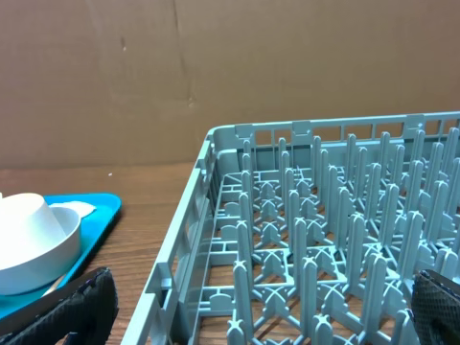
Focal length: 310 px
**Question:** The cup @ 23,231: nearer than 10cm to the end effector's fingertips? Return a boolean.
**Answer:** false

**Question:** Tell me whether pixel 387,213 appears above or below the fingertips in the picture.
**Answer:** above

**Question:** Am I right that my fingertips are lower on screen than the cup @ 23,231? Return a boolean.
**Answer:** true

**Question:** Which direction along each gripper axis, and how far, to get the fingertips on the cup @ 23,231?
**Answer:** left: 25.6cm, then down: 12.3cm, then forward: 19.8cm

